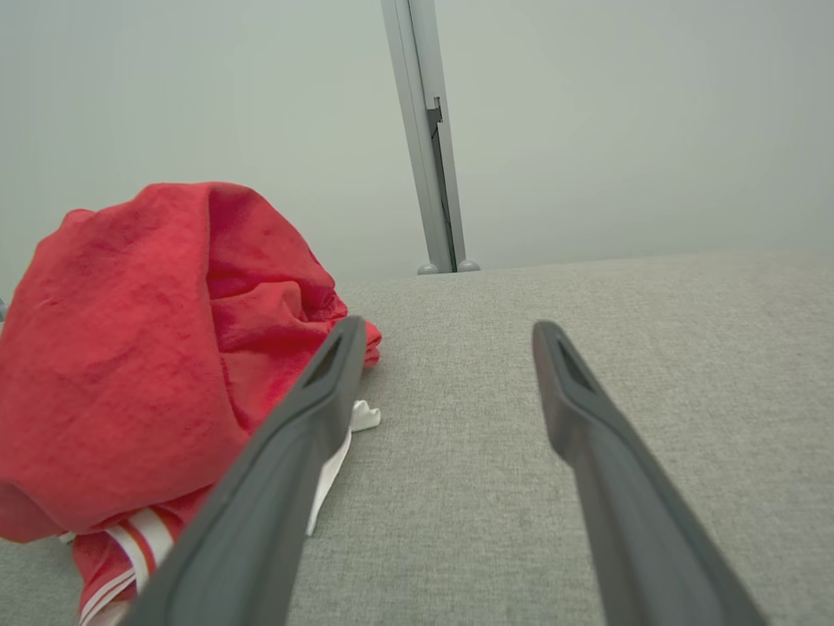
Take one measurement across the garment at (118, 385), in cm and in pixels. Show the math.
True span ≈ 18.5 cm
Edge pixels: (2, 537), (262, 197)
Apparent span = sqrt((262 - 2)^2 + (537 - 197)^2) = 428 px
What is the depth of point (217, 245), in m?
0.200
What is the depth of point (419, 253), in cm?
71.7
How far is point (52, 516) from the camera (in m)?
0.148
